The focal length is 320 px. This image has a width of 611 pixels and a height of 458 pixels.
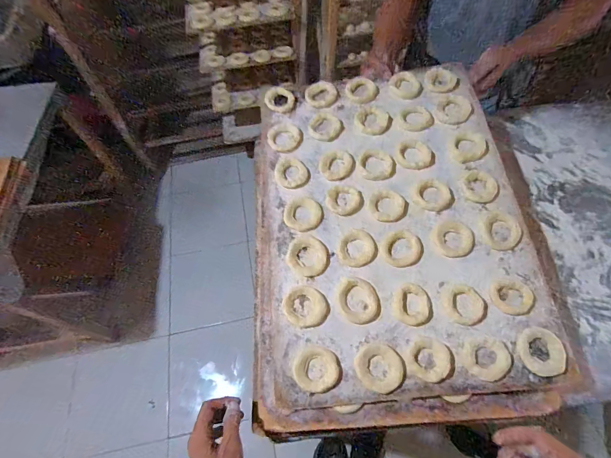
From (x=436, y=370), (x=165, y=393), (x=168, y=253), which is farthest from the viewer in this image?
(x=168, y=253)

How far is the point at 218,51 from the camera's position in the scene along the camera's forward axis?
1499mm

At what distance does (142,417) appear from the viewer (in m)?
1.386

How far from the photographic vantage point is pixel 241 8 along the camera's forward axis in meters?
1.361

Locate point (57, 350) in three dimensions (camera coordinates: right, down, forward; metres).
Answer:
(-1.069, 0.526, 1.393)

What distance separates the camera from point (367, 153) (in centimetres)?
59.3

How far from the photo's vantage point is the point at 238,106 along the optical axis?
1679 millimetres

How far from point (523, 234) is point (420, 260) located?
0.552 ft

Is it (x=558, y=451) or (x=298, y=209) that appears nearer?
(x=558, y=451)

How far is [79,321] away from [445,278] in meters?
1.510

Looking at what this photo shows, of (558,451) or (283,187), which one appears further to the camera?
(283,187)

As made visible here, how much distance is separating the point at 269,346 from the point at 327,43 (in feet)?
4.713

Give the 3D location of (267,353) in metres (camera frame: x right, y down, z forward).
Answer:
(-0.058, 0.191, 0.492)

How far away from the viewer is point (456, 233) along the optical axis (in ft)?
1.724

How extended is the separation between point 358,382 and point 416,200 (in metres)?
0.306

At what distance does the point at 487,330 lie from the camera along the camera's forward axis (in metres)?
0.463

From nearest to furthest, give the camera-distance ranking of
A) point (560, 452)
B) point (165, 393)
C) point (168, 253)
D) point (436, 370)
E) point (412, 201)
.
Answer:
point (560, 452) < point (436, 370) < point (412, 201) < point (165, 393) < point (168, 253)

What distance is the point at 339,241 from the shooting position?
0.535m

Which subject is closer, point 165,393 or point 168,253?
point 165,393

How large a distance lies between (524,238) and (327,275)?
12.61 inches

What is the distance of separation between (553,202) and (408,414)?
1.757 feet

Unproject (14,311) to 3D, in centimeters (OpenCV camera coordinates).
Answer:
(-132.5, 37.6, 146.8)

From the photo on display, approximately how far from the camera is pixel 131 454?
1.379 meters
